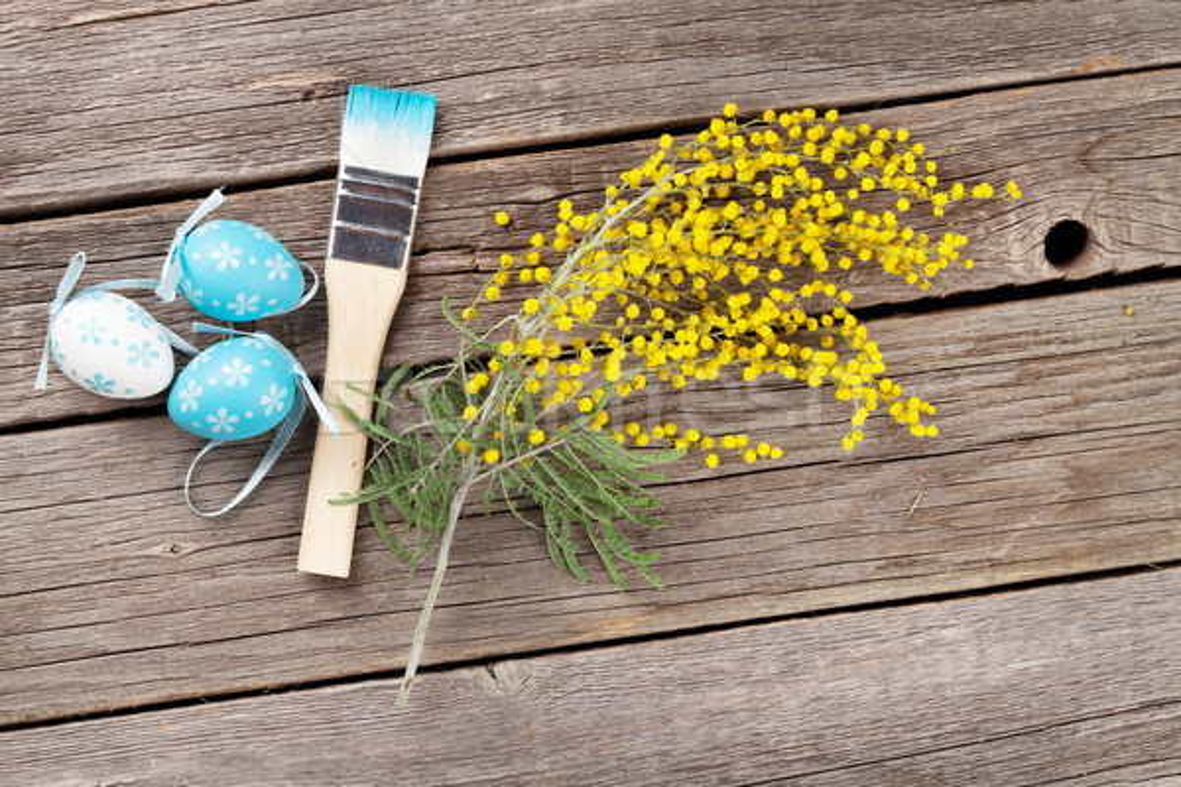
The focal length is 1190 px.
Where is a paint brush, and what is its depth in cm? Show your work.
Location: (363, 298)
Endpoints: (319, 573), (394, 93)
Apparent size = √((394 − 319)² + (573 − 93)²) = 486 px
Actual size ≈ 20.5 cm
Distance from the camera = focal length × actual size / apparent size = 1190 × 20.5 / 486 = 50.2 cm
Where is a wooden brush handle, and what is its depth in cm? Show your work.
Location: (345, 370)
Endpoints: (321, 571), (365, 264)
Apparent size = √((365 − 321)² + (571 − 264)²) = 310 px
Actual size ≈ 13.1 cm
Distance from the camera = focal length × actual size / apparent size = 1190 × 13.1 / 310 = 50.3 cm
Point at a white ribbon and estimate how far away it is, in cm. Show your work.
Location: (56, 311)
Endpoints: (36, 388), (79, 252)
Apparent size = √((79 − 36)² + (388 − 252)²) = 143 px
Actual size ≈ 5.9 cm
Distance from the camera = focal length × actual size / apparent size = 1190 × 5.9 / 143 = 49.1 cm
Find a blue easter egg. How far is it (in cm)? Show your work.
Location: (239, 272)
Endpoints: (180, 254), (302, 292)
Apparent size = √((302 − 180)² + (292 − 254)²) = 128 px
Actual size ≈ 5.1 cm
Distance from the camera = focal length × actual size / apparent size = 1190 × 5.1 / 128 = 47.4 cm
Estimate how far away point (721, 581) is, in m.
0.53
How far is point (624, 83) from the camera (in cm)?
52.4
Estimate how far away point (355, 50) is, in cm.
52.1
